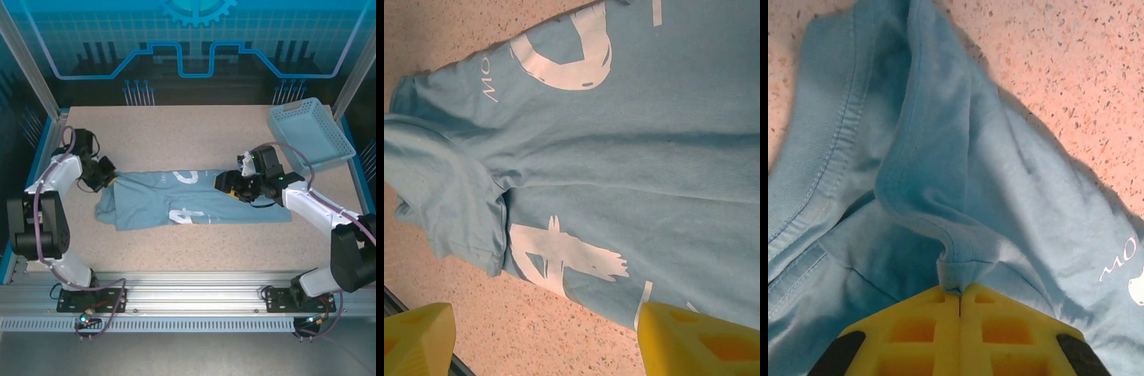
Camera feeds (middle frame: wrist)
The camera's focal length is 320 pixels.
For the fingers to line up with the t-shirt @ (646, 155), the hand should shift 6.3 centimeters to the right.
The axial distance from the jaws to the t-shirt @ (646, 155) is 12.1 centimeters.
